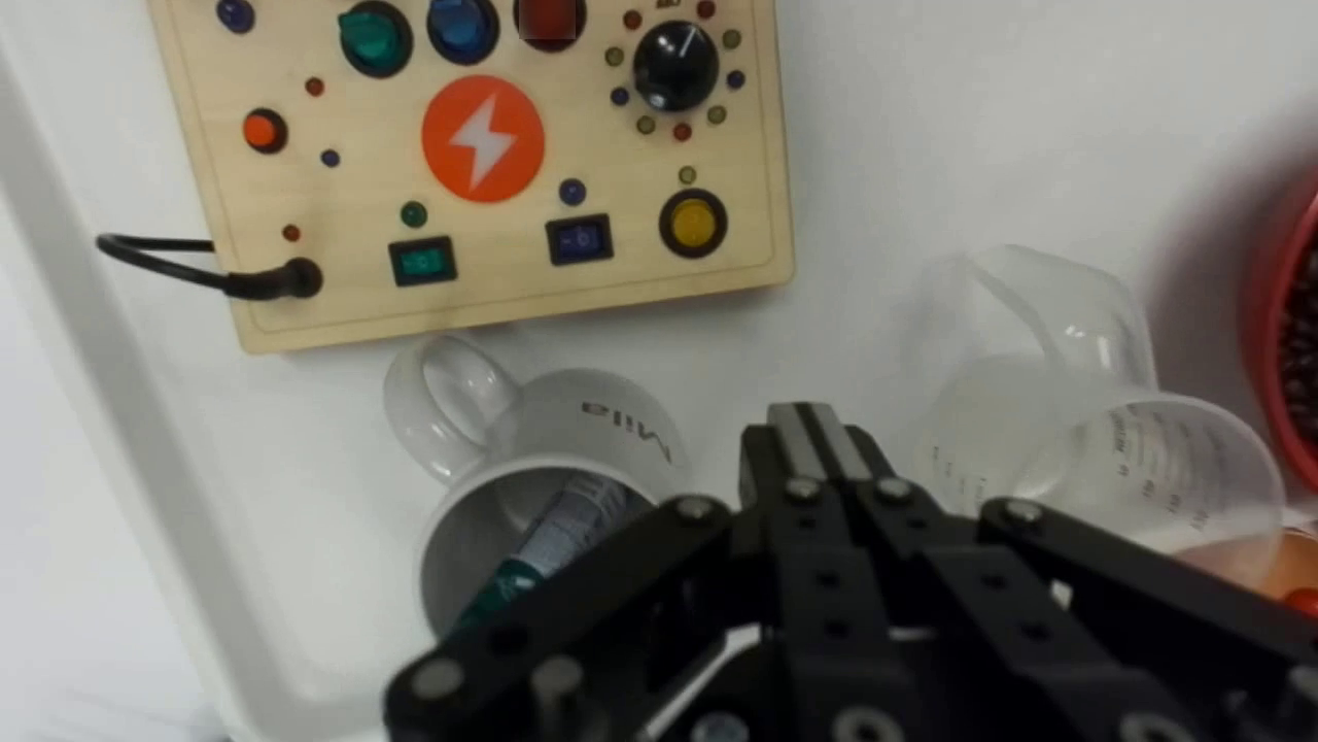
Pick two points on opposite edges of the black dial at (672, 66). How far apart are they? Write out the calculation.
Actual span ≈ 2.7 cm
Opposite edges: (632, 66), (719, 66)
Span in pixels = 719 - 632 = 87 px
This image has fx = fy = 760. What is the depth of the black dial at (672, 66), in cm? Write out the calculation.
Distance = focal length · actual span / span in pixels = 760 · 2.7 / 87 = 23.6 cm
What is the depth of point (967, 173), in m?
0.28
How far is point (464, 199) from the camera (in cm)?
25.3
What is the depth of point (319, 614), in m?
0.33
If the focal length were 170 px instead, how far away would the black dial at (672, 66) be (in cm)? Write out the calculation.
Distance = focal length · actual span / span in pixels = 170 · 2.7 / 87 = 5.3 cm
